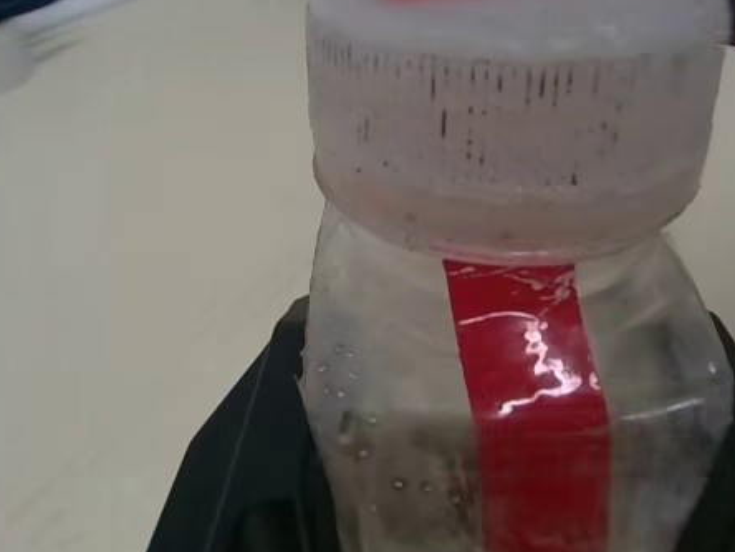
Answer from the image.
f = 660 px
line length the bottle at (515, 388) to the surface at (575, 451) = 0.8 centimeters
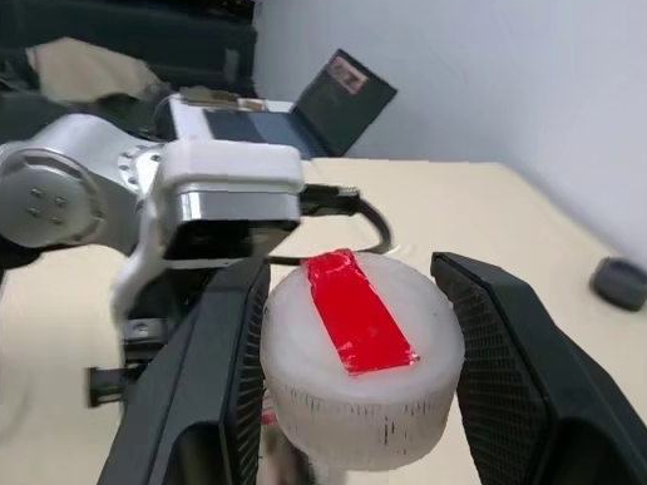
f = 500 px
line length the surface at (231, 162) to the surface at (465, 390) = 10.5 centimeters
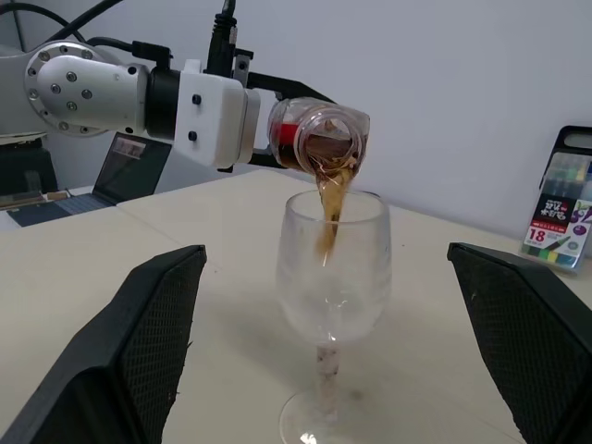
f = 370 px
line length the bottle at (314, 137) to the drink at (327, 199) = 3.7 centimeters
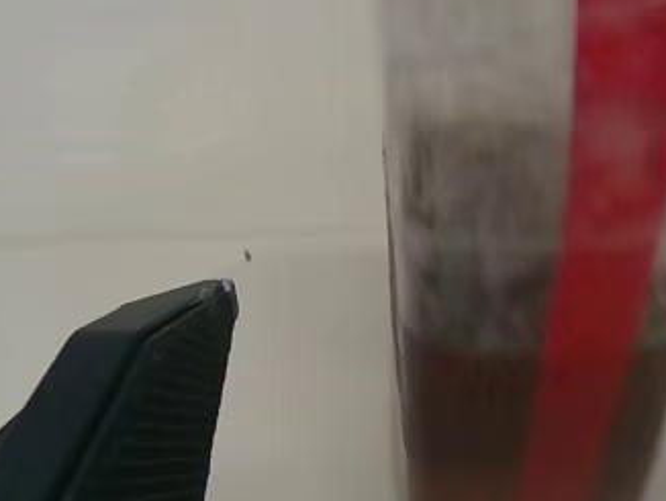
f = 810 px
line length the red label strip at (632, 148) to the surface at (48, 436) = 6.4 centimeters
